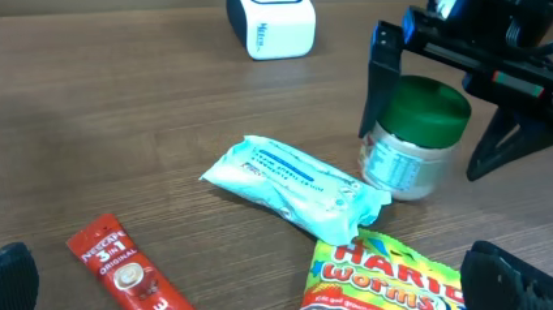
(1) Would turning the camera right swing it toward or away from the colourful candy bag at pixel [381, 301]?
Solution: Toward.
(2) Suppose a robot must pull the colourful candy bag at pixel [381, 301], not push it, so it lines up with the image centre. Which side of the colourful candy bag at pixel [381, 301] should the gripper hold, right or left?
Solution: Left.
